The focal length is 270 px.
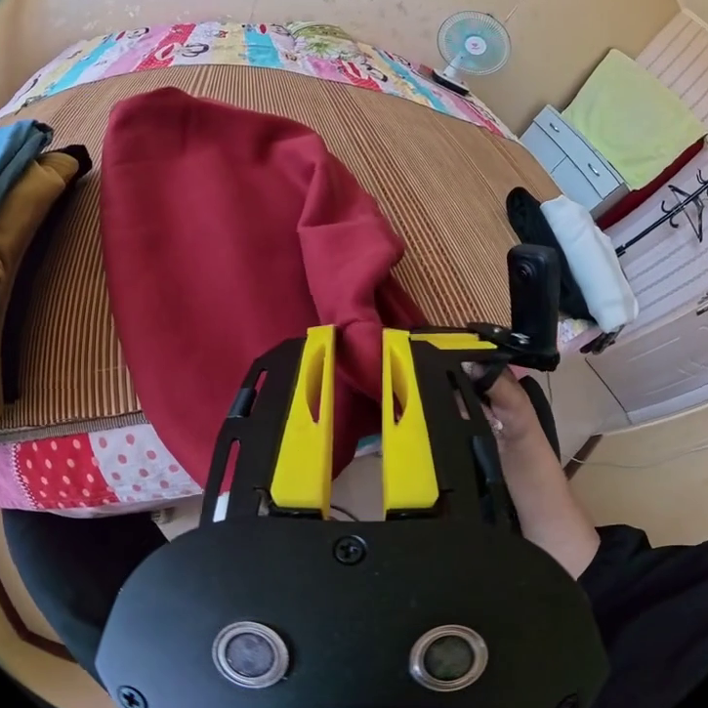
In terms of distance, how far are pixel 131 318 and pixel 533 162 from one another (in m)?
1.547

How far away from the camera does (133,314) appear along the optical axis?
0.667 feet

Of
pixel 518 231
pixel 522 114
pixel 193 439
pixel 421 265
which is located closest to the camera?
pixel 193 439

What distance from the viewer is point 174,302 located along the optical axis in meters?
0.222

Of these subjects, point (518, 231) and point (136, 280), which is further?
point (518, 231)

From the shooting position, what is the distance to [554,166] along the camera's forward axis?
1564 millimetres

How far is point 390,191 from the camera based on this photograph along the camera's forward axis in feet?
1.474

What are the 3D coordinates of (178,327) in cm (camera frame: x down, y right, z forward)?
(-2.1, -15.8, 21.8)

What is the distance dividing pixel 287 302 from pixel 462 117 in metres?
1.225

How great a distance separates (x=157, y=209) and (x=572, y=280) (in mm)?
742

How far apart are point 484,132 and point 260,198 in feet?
3.839

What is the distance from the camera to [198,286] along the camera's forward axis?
0.764 ft

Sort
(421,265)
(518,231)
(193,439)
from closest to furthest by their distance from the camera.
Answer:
(193,439) → (421,265) → (518,231)

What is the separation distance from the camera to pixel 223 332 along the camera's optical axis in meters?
0.232

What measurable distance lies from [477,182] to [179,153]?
69.4 cm

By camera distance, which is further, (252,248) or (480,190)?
(480,190)

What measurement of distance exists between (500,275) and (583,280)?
0.249 m

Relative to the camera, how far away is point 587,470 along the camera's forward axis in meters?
1.239

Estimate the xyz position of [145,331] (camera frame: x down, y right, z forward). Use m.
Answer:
(-0.017, -0.187, 0.205)

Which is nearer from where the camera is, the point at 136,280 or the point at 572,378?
the point at 136,280

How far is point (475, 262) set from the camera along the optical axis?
456mm

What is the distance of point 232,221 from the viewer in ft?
0.830

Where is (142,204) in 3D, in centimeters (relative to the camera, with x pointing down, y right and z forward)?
(-16.1, -23.9, 22.4)
